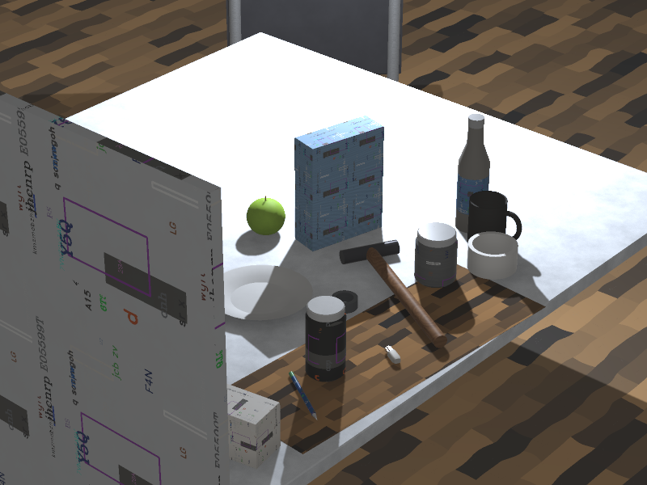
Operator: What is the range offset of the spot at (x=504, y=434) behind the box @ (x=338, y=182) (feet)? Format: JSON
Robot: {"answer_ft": 2.2}
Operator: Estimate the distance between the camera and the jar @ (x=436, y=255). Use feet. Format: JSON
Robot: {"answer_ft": 10.4}
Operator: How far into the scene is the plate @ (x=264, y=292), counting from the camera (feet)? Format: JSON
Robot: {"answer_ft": 10.5}
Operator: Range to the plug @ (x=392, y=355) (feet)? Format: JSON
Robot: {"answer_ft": 9.8}
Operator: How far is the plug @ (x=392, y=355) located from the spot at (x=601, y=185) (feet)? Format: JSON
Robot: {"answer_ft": 2.5}
